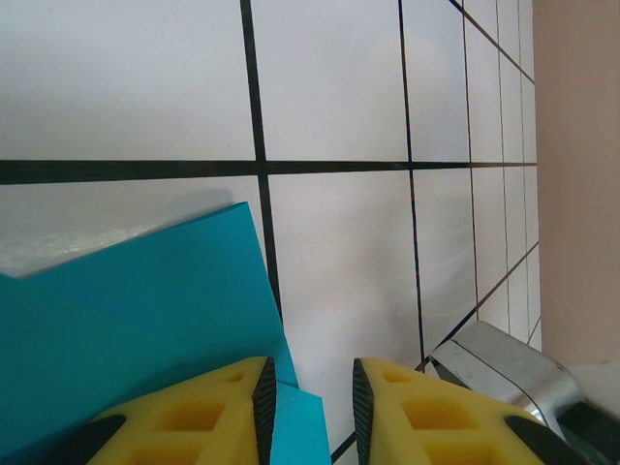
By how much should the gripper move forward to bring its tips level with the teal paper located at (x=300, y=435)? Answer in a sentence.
Only counting the approach direction, the teal paper located at (x=300, y=435) is forward of the fingertip plane by 7 mm.
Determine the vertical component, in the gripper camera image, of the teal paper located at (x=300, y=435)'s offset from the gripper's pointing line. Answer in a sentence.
To bring the jaws onto the teal paper located at (x=300, y=435) vertically in the wrist view, the gripper should travel 33 mm down.
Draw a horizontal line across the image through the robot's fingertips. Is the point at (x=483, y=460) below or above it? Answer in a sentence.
The point at (x=483, y=460) appears below the robot's fingertips in the image.
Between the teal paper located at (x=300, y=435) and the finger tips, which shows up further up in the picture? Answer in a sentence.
The finger tips are further up in the picture.
